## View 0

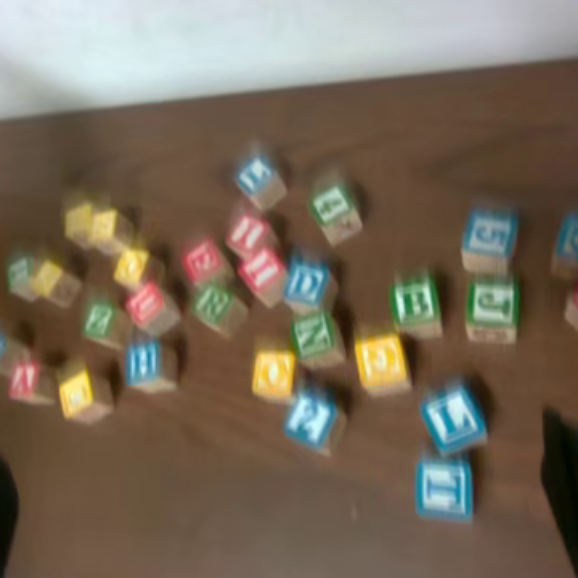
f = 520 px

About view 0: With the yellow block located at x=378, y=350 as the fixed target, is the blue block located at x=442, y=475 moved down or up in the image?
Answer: up
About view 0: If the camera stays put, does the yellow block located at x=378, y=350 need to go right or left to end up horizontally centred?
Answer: left
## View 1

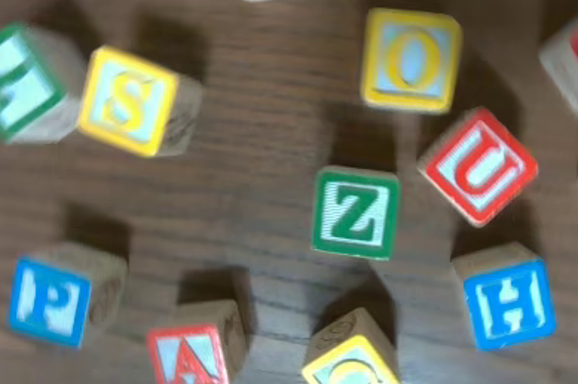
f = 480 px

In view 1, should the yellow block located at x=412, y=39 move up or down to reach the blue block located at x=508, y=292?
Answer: down
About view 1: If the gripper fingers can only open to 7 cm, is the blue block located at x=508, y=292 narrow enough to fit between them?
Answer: yep
